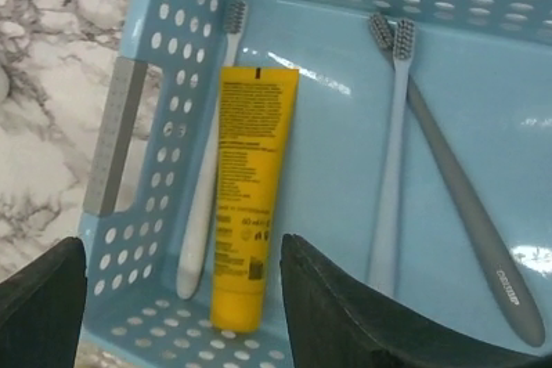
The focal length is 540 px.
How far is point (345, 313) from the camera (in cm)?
8.9
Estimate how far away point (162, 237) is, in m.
0.33
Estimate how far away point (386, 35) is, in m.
0.28
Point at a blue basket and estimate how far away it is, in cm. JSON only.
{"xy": [526, 71], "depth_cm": 26.2}
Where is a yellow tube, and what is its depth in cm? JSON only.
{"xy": [256, 94], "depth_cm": 31.0}
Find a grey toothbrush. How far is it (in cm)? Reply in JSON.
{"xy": [505, 278], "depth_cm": 26.3}
